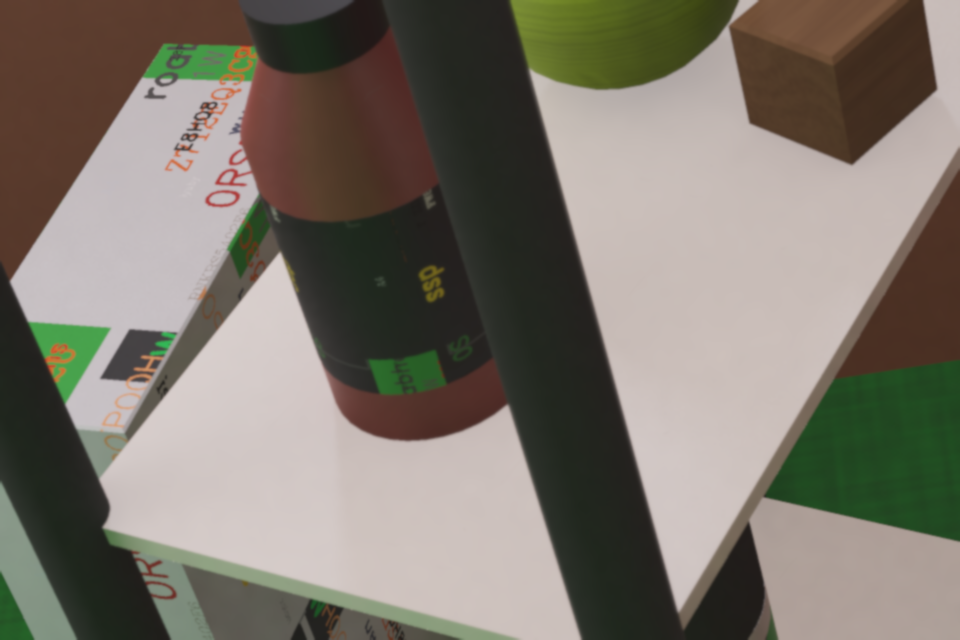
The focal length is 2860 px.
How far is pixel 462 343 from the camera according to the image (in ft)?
2.086

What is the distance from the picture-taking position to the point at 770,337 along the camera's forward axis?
0.650 metres

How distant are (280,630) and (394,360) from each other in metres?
0.222

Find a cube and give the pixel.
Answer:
(833,70)

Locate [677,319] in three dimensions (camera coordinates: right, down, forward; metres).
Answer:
(0.046, 0.000, 0.662)

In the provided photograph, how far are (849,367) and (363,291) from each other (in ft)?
2.925

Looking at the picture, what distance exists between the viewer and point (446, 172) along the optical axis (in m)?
0.489

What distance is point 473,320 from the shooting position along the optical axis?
2.082 ft

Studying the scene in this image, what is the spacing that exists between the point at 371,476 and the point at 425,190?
7.4 centimetres

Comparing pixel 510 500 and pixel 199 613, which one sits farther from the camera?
pixel 199 613

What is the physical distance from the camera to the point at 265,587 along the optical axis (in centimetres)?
82.6

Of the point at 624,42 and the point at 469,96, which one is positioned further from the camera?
the point at 624,42

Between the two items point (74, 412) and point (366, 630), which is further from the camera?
point (366, 630)

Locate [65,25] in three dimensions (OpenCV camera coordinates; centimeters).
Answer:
(-19.6, -13.9, 135.1)

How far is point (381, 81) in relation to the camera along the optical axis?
598mm

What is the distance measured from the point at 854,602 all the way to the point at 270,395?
312 mm

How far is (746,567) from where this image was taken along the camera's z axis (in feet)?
2.497

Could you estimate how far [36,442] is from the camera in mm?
631
